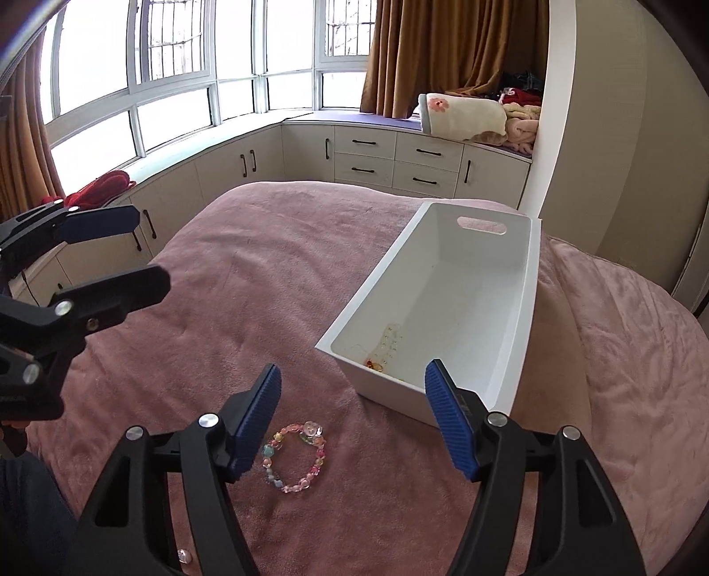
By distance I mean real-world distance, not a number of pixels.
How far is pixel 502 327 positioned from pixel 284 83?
2406 millimetres

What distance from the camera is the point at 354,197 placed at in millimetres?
573

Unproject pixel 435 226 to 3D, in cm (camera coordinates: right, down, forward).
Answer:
(13.0, -11.0, 41.3)

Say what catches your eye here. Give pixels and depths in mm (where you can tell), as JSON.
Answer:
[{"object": "bed", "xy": [248, 284], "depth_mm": 409}, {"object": "bin", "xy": [527, 284], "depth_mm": 240}, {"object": "bracelet", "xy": [294, 457]}]

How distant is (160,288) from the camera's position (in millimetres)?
96

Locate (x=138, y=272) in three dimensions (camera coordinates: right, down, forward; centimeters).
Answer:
(-8.7, -0.9, 8.4)

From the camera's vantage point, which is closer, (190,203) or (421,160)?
(190,203)

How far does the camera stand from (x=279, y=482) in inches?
8.91

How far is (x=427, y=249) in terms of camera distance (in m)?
0.407

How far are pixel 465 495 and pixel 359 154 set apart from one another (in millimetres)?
1542

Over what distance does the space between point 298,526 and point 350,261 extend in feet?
1.261

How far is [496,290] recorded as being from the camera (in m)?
0.370

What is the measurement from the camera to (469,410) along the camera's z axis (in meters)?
0.081

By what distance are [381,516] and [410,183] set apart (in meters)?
1.496

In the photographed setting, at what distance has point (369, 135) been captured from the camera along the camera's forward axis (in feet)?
4.226

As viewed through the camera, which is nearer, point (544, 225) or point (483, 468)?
point (483, 468)

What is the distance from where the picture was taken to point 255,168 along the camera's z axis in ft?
4.299

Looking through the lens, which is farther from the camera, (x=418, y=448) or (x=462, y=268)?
(x=462, y=268)
